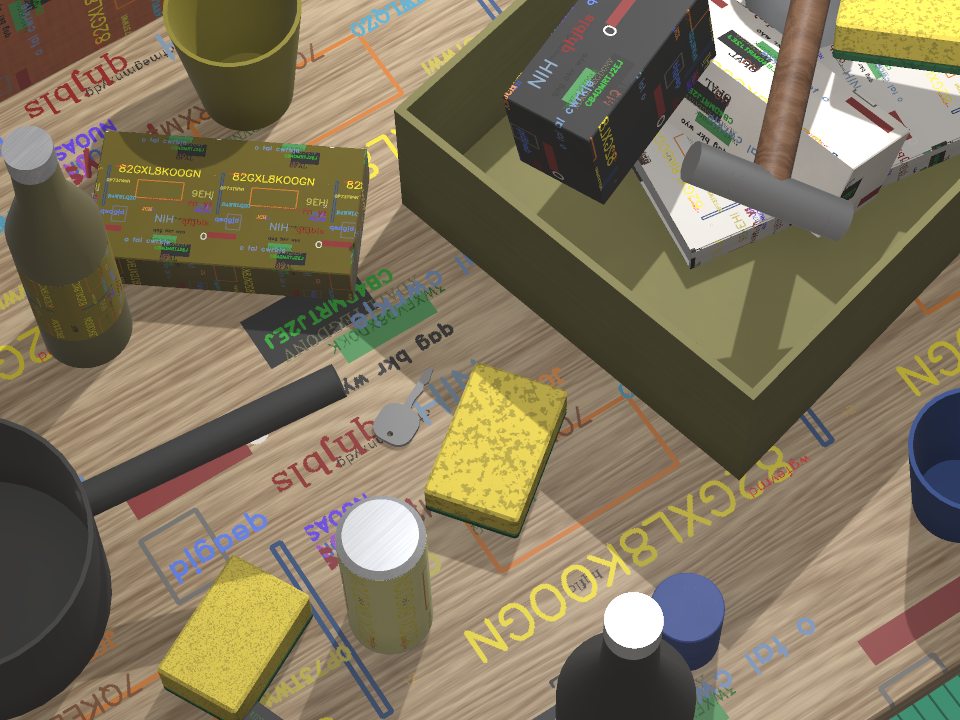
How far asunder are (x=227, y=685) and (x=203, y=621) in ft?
0.15

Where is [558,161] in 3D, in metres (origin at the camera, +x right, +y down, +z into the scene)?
(0.050, -0.126, 1.660)

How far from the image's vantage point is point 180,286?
173.6 cm

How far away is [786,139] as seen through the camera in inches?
64.39

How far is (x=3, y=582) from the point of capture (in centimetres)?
164.4

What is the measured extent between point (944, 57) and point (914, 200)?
0.12 metres

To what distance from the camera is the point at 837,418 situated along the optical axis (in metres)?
1.69

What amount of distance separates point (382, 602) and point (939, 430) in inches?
14.66

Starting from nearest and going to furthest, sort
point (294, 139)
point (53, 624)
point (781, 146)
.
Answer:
point (53, 624), point (781, 146), point (294, 139)

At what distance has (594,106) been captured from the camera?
5.302 ft

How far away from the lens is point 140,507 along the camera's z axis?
1.67 meters

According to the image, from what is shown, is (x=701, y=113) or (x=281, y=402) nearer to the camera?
(x=281, y=402)

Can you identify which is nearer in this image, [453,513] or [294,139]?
[453,513]

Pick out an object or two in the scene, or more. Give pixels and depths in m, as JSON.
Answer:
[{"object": "cylinder", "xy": [691, 616], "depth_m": 1.574}, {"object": "sponge", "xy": [496, 450], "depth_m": 1.650}]

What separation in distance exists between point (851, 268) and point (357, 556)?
427mm

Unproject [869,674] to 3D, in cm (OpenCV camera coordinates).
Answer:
(24.0, 19.4, 161.2)

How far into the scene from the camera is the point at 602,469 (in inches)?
65.98

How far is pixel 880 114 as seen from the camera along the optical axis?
1717 mm
